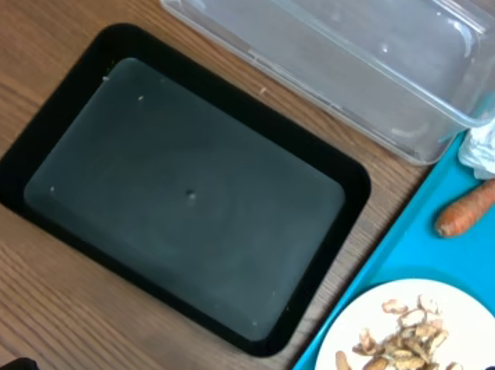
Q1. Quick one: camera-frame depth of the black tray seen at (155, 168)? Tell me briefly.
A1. Looks like 399 mm.

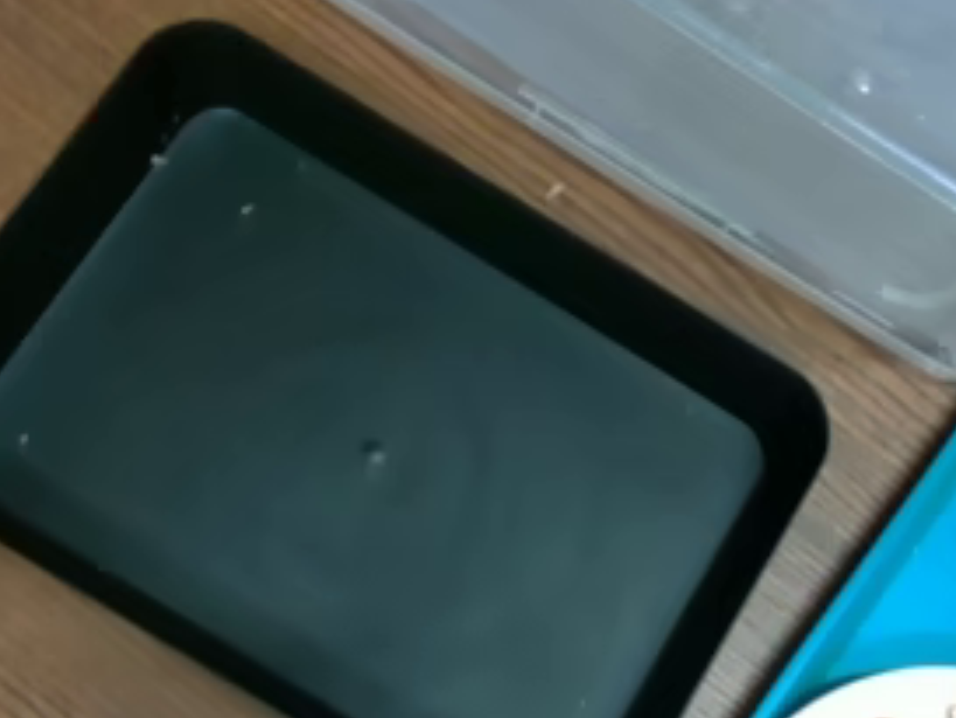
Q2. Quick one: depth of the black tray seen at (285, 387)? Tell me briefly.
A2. Looks like 400 mm.

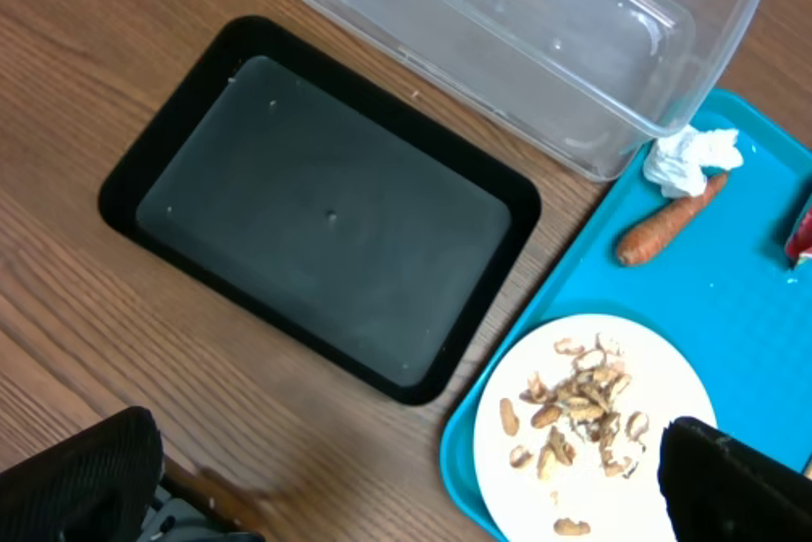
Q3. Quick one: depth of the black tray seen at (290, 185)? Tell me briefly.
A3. Looks like 399 mm.

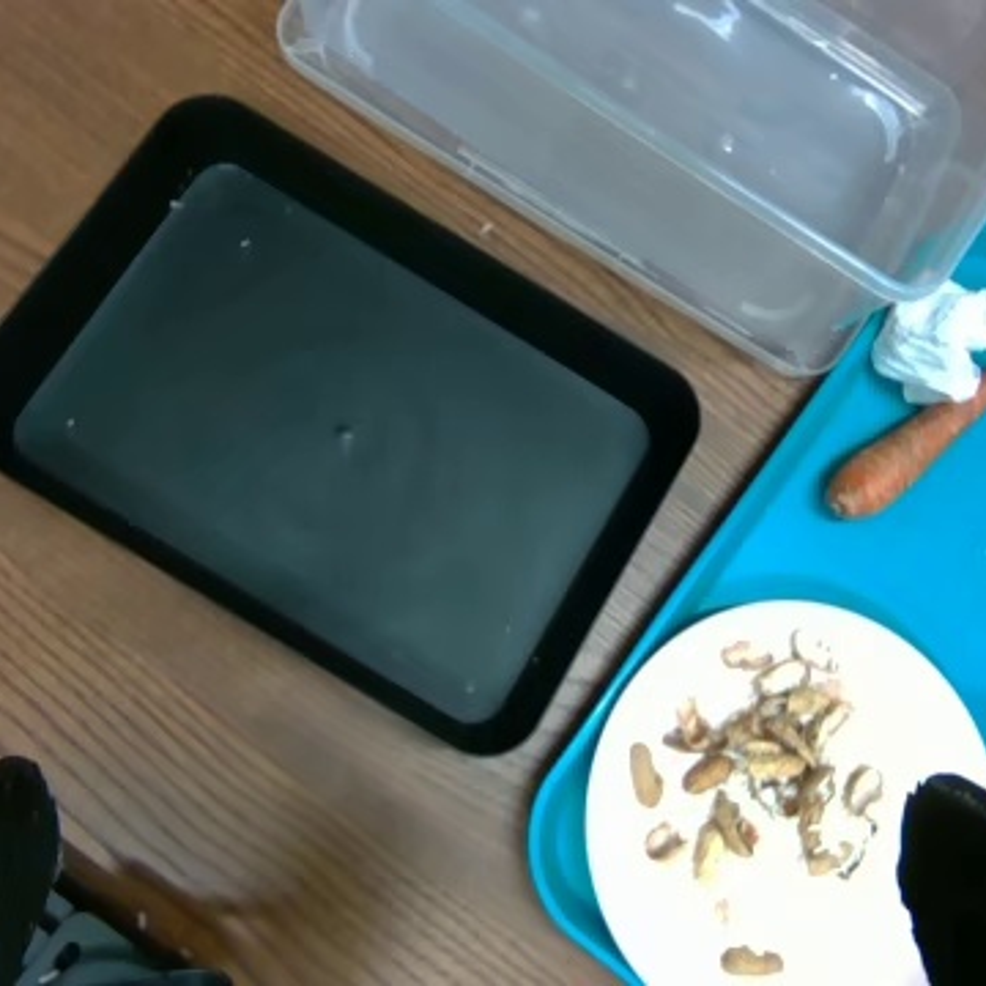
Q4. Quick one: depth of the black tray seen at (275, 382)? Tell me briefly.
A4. Looks like 399 mm.

